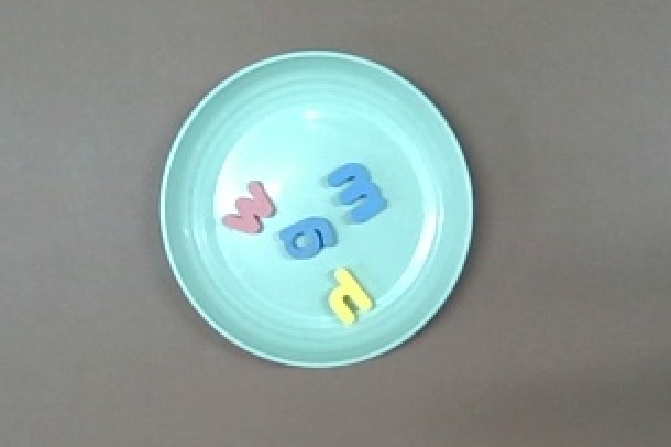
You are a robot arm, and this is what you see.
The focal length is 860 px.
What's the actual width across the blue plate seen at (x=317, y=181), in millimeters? 199 millimeters
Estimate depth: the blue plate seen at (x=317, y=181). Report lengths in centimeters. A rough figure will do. 56 centimeters
